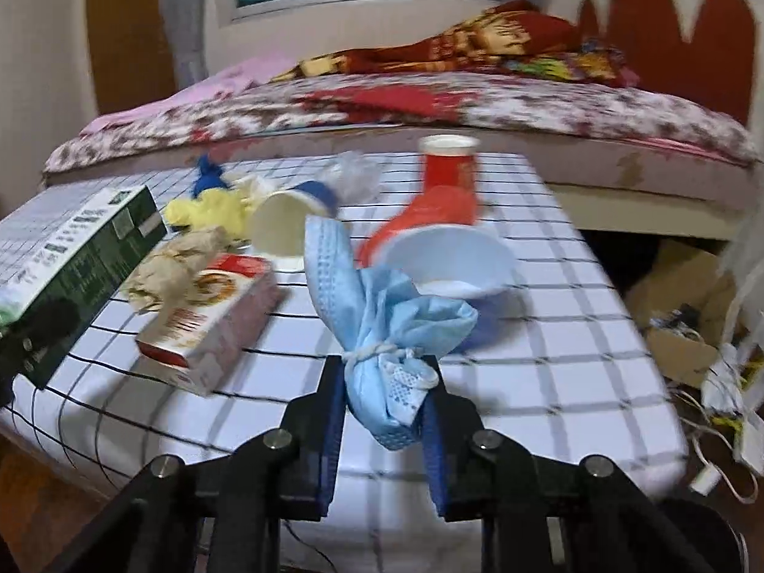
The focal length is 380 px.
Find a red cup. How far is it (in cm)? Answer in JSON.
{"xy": [450, 155], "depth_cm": 33.0}
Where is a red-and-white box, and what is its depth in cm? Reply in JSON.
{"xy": [195, 340], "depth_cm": 19.7}
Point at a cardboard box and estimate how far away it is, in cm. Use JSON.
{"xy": [684, 274], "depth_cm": 76.0}
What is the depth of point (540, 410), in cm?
17.9
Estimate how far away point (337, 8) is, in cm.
172.5
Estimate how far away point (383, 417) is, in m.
0.097
